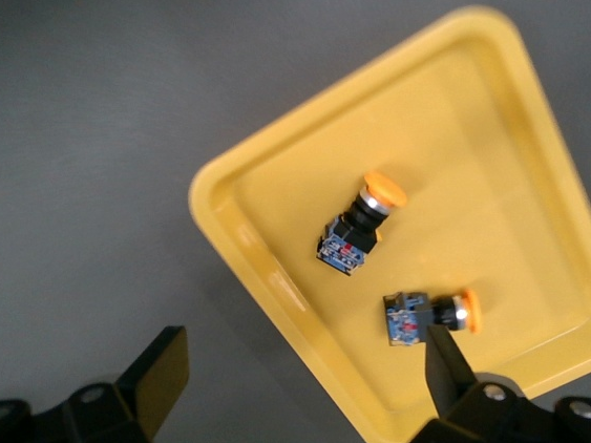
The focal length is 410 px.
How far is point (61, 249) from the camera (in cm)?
35.0
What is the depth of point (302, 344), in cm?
35.3
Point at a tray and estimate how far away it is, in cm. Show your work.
Location: (511, 100)
Edges: (285, 338), (572, 161)
Size in pixels = √((572 − 285)² + (338 − 161)²) = 337 px
Physical size ≈ 26.9 cm
Depth = focal length × physical size ÷ size in pixels = 410 × 26.9 ÷ 337 = 32.7 cm
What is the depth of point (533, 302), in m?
0.370
